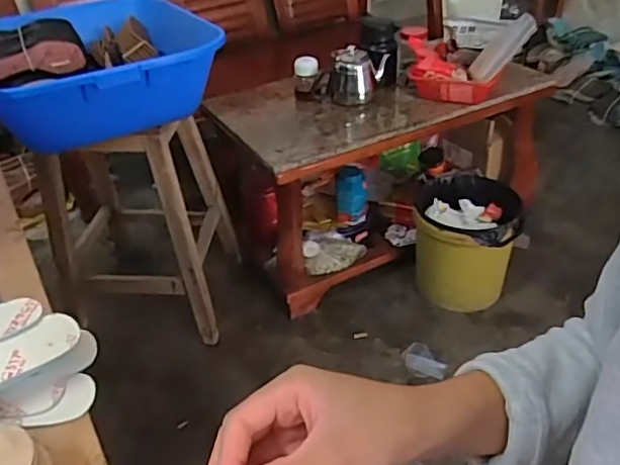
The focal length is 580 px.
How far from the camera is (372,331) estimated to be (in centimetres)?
143.4

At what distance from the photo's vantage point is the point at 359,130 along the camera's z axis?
52.18 inches

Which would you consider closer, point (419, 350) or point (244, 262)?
point (419, 350)

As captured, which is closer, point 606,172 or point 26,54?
point 26,54

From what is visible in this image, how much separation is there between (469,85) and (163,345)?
975 mm

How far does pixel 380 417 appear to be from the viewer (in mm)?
309

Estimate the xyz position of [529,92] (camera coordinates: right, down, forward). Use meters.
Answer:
(0.558, -0.356, 1.467)

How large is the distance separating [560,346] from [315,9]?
2.14 meters

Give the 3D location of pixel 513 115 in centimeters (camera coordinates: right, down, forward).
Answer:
(57.6, -33.1, 163.4)

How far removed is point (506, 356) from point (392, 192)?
1242 mm

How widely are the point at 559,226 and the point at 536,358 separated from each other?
4.569 feet

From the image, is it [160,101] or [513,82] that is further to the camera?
[513,82]

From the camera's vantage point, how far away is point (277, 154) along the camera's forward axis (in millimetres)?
1291

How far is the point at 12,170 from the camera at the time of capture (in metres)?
1.87

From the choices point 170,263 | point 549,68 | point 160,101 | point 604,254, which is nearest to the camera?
point 160,101

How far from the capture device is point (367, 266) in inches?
60.72

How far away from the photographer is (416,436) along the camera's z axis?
311 mm

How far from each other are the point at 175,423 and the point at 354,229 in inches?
26.21

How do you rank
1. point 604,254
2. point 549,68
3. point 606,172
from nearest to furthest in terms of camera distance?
1. point 604,254
2. point 606,172
3. point 549,68

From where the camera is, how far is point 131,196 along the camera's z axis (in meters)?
2.01

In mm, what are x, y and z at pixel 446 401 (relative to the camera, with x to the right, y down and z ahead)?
(79, 98, 335)

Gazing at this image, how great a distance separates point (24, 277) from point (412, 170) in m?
1.29

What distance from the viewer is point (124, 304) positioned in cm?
141.8
